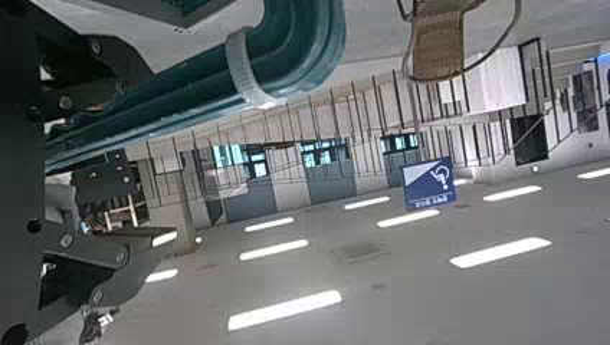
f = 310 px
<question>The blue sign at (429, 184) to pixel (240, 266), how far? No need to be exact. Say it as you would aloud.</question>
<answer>Eleven feet</answer>
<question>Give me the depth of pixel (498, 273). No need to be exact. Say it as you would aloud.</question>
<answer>Eleven feet</answer>
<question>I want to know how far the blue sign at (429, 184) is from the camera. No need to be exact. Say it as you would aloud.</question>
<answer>Twelve feet</answer>
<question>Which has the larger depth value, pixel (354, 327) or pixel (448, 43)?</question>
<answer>Pixel (354, 327)</answer>
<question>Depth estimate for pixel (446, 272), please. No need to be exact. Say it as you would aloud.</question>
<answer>Twelve feet</answer>
